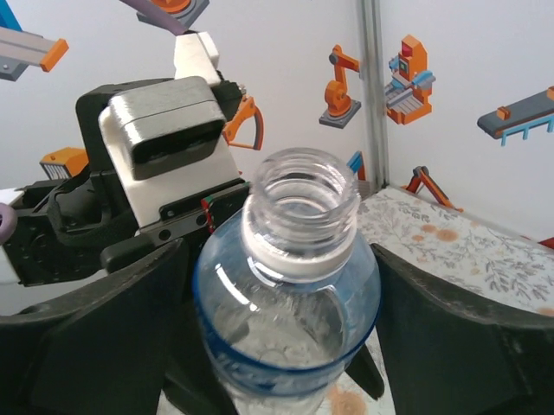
Prompt: i need the depth for the blue-labelled bottle
[inches] Just the number.
Response: 3.7

Prompt: Is the blue-labelled bottle left or right of the gripper, and by how much (inches)? Just the number. Count right as positive.
Response: 0.2

